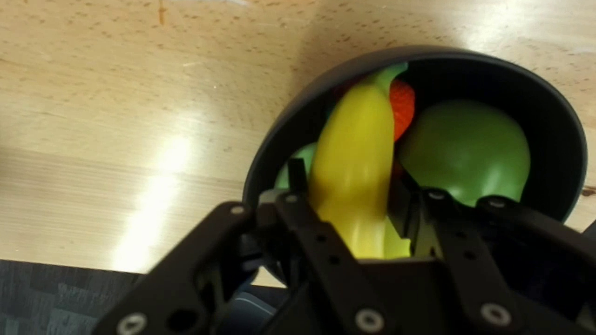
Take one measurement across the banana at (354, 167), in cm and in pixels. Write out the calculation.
True size ≈ 3.7 cm
Edges: (310, 171), (392, 164)
Size in the image = sqrt((392 - 310)^2 + (171 - 164)^2) = 82 px
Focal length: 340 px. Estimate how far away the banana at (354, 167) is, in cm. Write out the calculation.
Distance = focal length * true size / size in the image = 340 * 3.7 / 82 = 15.3 cm
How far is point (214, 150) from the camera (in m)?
0.228
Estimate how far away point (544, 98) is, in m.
0.139
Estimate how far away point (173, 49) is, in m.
0.188
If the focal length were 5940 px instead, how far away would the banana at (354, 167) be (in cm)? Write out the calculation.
Distance = focal length * true size / size in the image = 5940 * 3.7 / 82 = 268.0 cm
